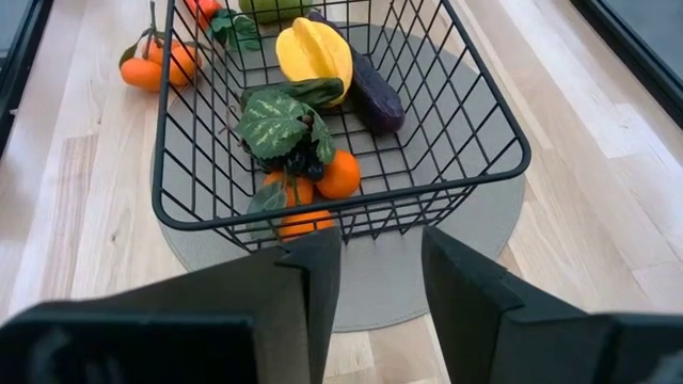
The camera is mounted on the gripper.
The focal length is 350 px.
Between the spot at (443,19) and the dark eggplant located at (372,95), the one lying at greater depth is the spot at (443,19).
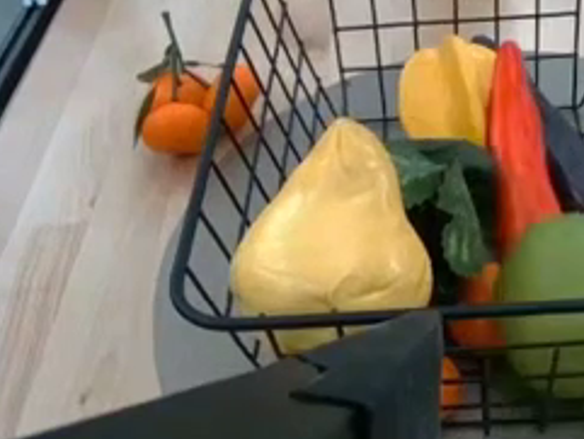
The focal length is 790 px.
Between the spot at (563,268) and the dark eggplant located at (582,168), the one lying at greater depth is the dark eggplant located at (582,168).
